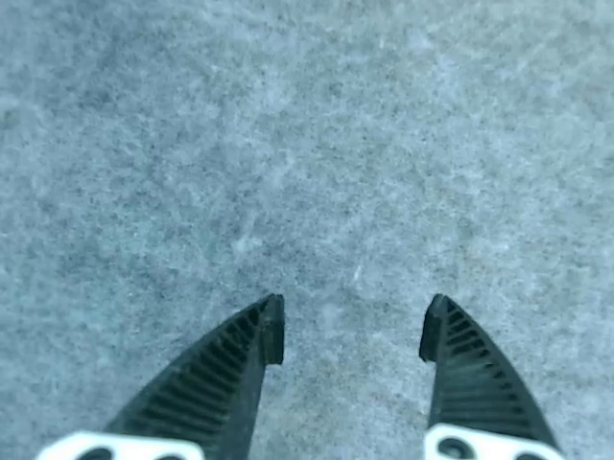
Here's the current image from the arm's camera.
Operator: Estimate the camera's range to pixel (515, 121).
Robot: Approx. 13.9 cm
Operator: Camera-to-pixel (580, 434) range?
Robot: Approx. 13.3 cm
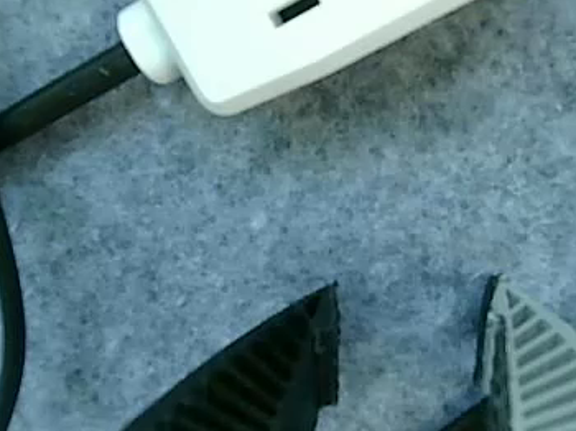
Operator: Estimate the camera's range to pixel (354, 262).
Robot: Approx. 14.9 cm
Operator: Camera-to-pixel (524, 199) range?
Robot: Approx. 13.7 cm
